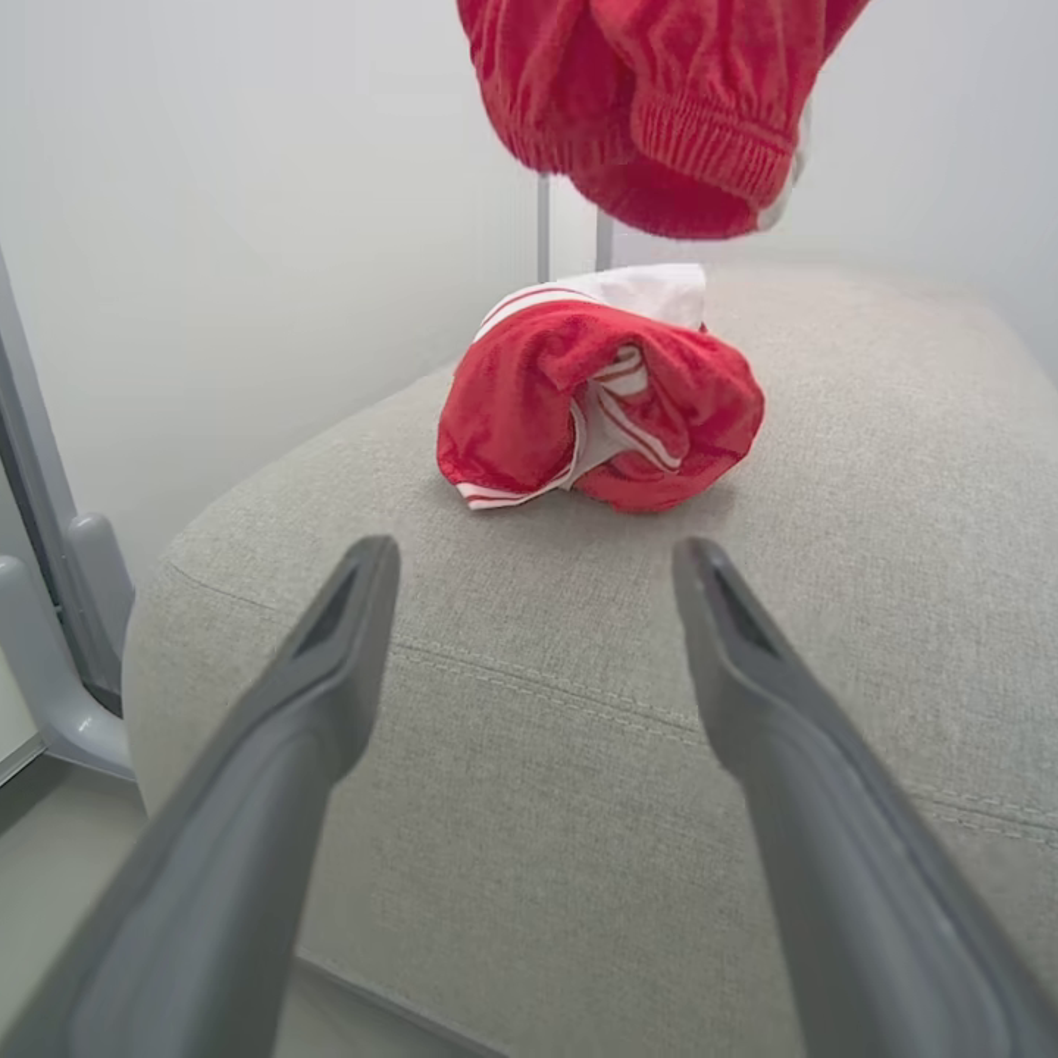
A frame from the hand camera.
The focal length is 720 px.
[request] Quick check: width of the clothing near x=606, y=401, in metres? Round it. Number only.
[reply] 0.14
